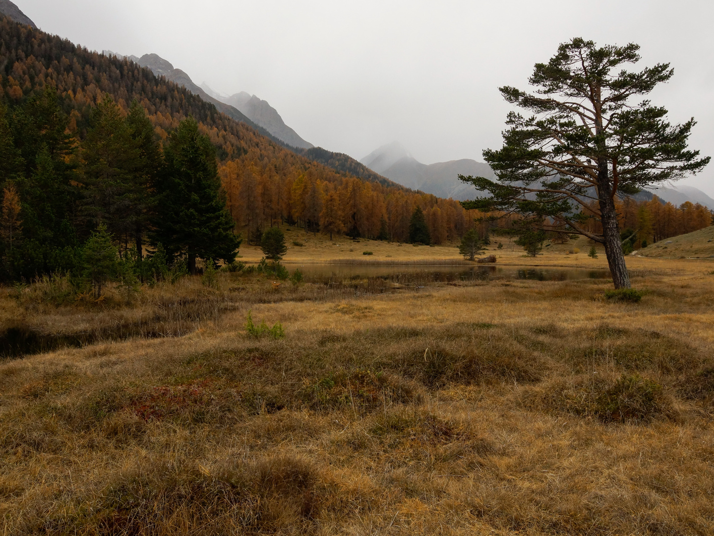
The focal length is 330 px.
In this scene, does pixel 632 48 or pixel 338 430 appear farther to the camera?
pixel 632 48

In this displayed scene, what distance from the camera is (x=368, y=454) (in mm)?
3854

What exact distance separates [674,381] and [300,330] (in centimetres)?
861

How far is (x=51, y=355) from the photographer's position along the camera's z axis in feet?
27.3

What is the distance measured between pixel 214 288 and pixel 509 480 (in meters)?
19.8

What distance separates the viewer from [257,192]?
2645 inches

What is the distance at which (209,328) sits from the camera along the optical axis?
11.2 meters

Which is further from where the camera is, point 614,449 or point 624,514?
point 614,449

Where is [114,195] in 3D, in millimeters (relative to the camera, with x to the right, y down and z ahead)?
(-16080, -4799, 21480)

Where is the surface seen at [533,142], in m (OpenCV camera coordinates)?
(8.42, -5.98, 16.25)

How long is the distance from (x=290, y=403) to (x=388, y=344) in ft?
11.3

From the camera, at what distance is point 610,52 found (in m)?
15.5

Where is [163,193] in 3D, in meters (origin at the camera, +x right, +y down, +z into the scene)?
(-13.85, -5.29, 23.31)

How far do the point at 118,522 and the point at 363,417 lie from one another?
2.96m

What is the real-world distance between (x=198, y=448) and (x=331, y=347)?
4332 mm

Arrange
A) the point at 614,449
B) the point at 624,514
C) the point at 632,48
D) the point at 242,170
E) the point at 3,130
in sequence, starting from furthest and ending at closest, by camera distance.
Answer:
the point at 242,170, the point at 3,130, the point at 632,48, the point at 614,449, the point at 624,514

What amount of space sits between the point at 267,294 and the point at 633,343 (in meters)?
16.6

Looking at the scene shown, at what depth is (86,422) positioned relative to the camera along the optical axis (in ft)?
14.6

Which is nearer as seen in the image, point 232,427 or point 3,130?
point 232,427

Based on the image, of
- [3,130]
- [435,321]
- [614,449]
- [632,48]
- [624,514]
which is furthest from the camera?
[3,130]

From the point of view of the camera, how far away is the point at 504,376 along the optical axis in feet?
20.8

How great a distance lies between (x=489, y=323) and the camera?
10.3 meters

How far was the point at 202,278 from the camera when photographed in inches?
819
